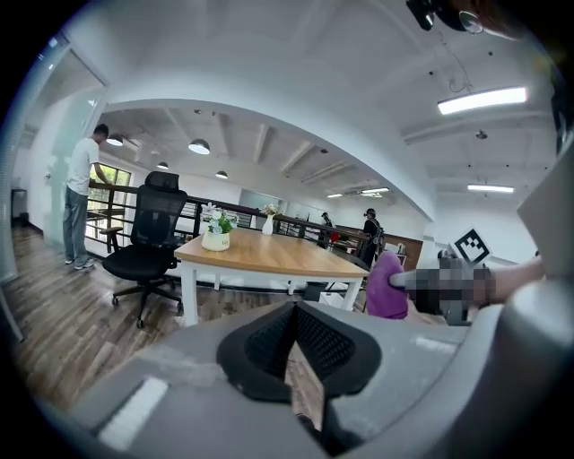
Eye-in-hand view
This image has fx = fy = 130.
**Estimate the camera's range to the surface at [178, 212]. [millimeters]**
1033 mm

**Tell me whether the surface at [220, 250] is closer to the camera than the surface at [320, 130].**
Yes

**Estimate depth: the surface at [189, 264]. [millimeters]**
448 mm

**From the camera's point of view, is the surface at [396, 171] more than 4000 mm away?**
No

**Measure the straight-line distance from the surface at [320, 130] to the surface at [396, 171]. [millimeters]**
1902 mm

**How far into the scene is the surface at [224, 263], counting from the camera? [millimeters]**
481 mm

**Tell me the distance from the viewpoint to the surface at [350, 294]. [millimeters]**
806 mm

